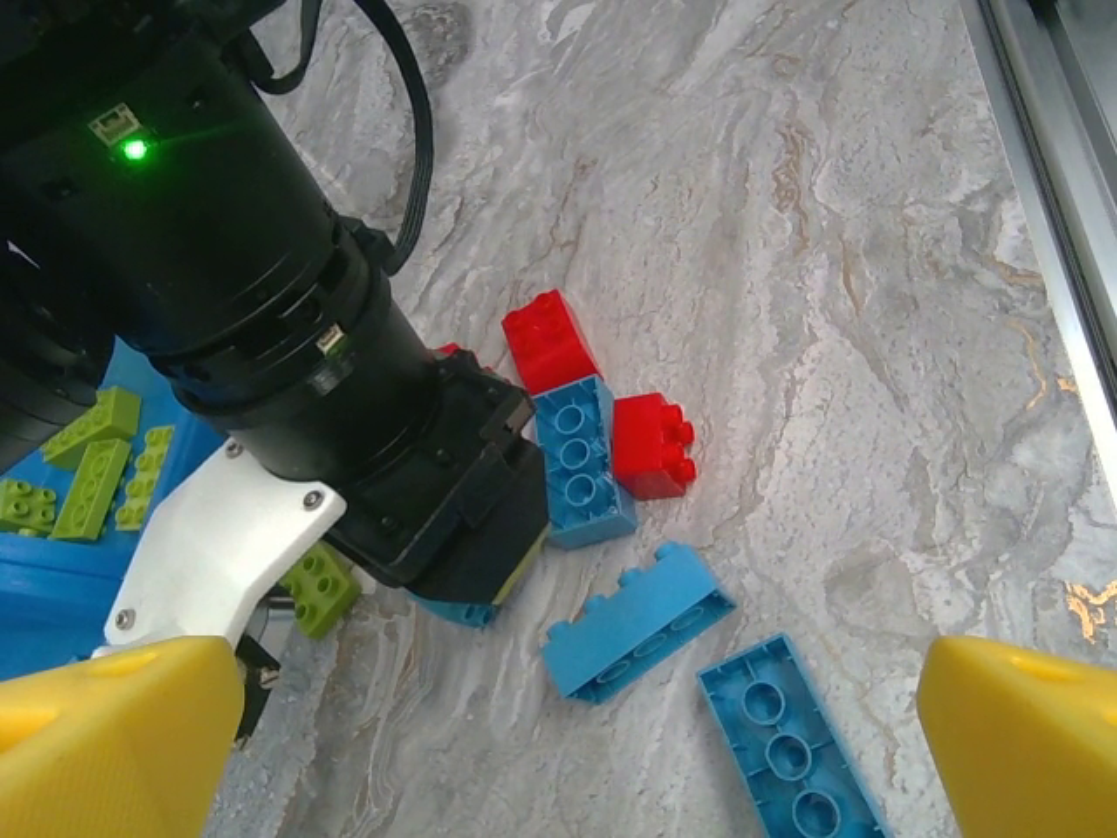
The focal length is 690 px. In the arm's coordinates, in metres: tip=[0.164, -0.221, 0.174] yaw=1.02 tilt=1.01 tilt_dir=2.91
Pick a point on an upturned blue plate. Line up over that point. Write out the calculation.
Upturned blue plate: pixel (786, 735)
Going straight down, the gripper lands at: (789, 734)
Gap right in the image ≈ 0.001 m
Gap up in the image ≈ -0.001 m
Image right, in the arm's axes = (cos(yaw), sin(yaw)) = (cos(1.02), sin(1.02)) = (0.523, 0.852)
Image up, in the arm's axes = (-sin(yaw), cos(yaw)) = (-0.852, 0.523)
Move = gap right * image right + gap up * image up = 0.001 * (0.523, 0.852) + (-0.001) * (-0.852, 0.523) = (0.001, 0.000) m
Goal = tip + move = (0.164, -0.221) + (0.001, 0.000) = (0.165, -0.221) m
Length of the move = sqrt(0.001^2 + 0.000^2) = 0.001 m
Lined up before the move (within 0.02 m)? 0.001 < 0.02, so yes
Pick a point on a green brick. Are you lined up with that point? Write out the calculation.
Green brick: pixel (323, 585)
Going straight down, the gripper lands at: (789, 734)
Gap right in the image ≈ -0.202 m
Gap up in the image ≈ 0.066 m
Image right, in the arm's axes = (cos(yaw), sin(yaw)) = (cos(1.02), sin(1.02)) = (0.523, 0.852)
Image up, in the arm's axes = (-sin(yaw), cos(yaw)) = (-0.852, 0.523)
Move = gap right * image right + gap up * image up = -0.202 * (0.523, 0.852) + 0.066 * (-0.852, 0.523) = (-0.162, -0.138) m
Goal = tip + move = (0.164, -0.221) + (-0.162, -0.138) = (0.002, -0.359) m
Length of the move = sqrt((-0.162)^2 + (-0.138)^2) = 0.213 m
Lined up (within 0.02 m)? 0.213 >= 0.02, so no
